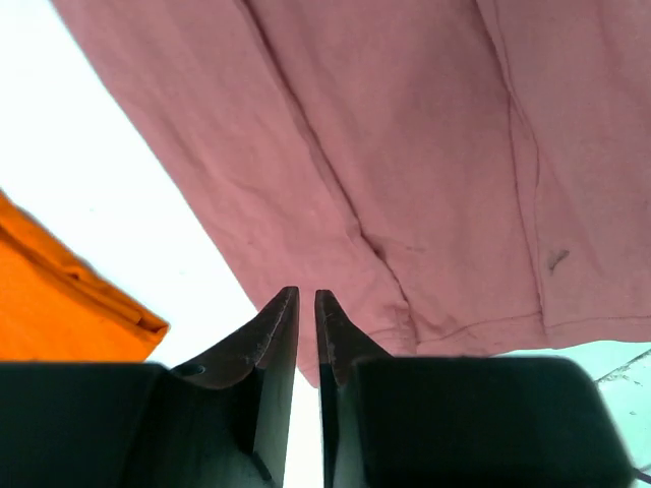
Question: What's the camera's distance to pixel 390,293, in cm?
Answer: 30.4 cm

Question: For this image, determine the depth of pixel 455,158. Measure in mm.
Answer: 241 mm

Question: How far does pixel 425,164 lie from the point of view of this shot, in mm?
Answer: 247 mm

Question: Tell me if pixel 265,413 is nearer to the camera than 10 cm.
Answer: yes

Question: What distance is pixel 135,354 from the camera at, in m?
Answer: 0.367 m

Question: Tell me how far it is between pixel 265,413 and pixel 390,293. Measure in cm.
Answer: 24.9 cm

